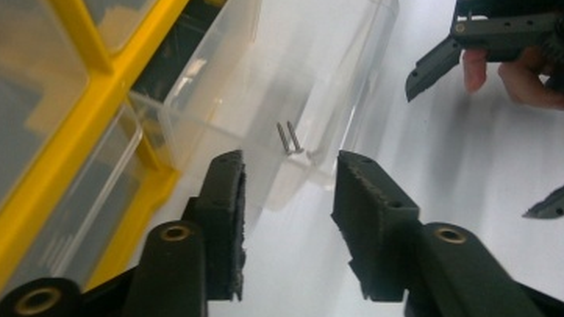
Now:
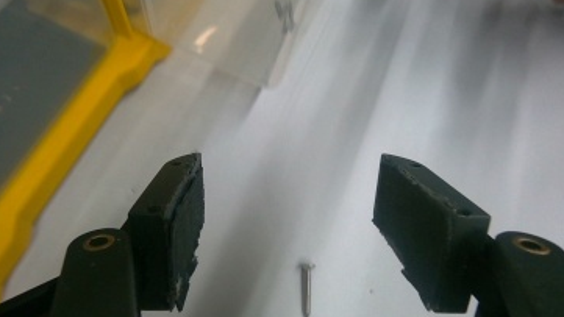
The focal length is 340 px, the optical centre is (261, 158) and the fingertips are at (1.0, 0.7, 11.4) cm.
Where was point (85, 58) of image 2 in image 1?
[125, 193]
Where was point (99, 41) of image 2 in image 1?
[134, 177]
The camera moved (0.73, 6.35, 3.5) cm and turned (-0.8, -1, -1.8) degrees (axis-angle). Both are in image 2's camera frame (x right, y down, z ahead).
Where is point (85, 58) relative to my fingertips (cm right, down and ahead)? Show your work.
In image 1: (125, 193)
Lens distortion: small
With the camera's turn undone = (125, 193) rotated by (0.8, 1, 1.8) degrees = (131, 184)
Disparity in y = 184 - 58 = 126 px
Pixels from centre = 184 - 158 = 26 px
Depth = (focal length * move down - pixels from centre * move ahead) / disparity = (340 * 6.35 - 26 * 3.5) / 126 = (2159 - 91) / 126 = 2068 / 126 = 16.4 cm
Right of the camera = (x - centre x) * depth / focal length = (85 - 261) * 16.4 / 340 = -8.5 cm
Down from the camera = (y - centre y) * depth / focal length = (58 - 158) * 16.4 / 340 = -4.8 cm
From the fingertips = (right, down, depth) - fingertips = (-8.5, -4.8, 16.4) - (1.0, 0.7, 11.4) = (-9.5, -5.5, 5.0) cm
Is that point where the fingertips would close? no
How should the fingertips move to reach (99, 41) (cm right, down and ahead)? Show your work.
In image 1: (134, 177)
Lens distortion: small
With the camera's turn undone = (134, 177) rotated by (0.8, 1, 1.8) degrees = (140, 168)
Disparity in y = 168 - 41 = 127 px
Pixels from centre = 168 - 158 = 10 px
Depth = (focal length * move down - pixels from centre * move ahead) / disparity = (340 * 6.35 - 10 * 3.5) / 127 = (2159 - 35) / 127 = 2124 / 127 = 16.7 cm
Right of the camera = (x - centre x) * depth / focal length = (99 - 261) * 16.7 / 340 = -8.0 cm
Down from the camera = (y - centre y) * depth / focal length = (41 - 158) * 16.7 / 340 = -5.7 cm
From the fingertips = (right, down, depth) - fingertips = (-8.0, -5.7, 16.7) - (1.0, 0.7, 11.4) = (-9.0, -6.4, 5.3) cm
Is that point where the fingertips would close? no
